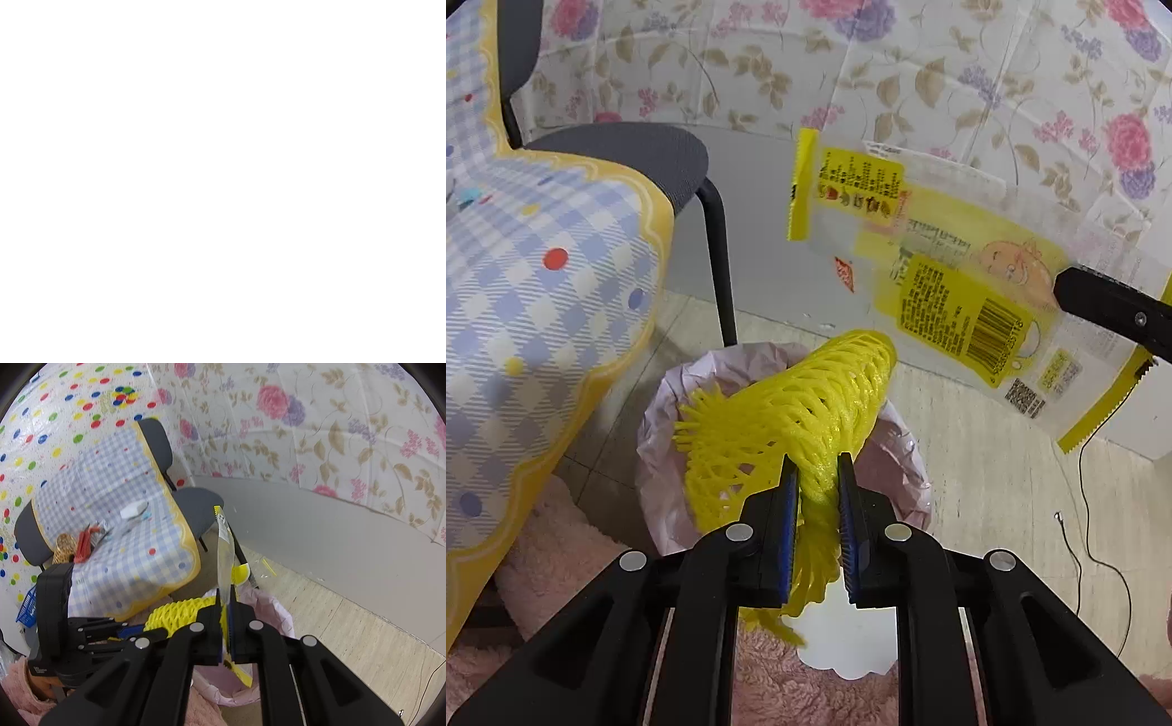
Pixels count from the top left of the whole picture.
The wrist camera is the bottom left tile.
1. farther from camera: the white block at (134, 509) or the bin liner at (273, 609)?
white block
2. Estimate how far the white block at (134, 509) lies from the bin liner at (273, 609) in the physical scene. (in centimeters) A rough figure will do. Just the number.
50
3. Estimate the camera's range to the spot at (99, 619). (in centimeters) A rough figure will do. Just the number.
18
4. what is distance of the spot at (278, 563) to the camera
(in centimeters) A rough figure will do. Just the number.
81
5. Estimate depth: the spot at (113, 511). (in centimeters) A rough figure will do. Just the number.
56
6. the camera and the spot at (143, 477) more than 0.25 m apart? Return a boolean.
true
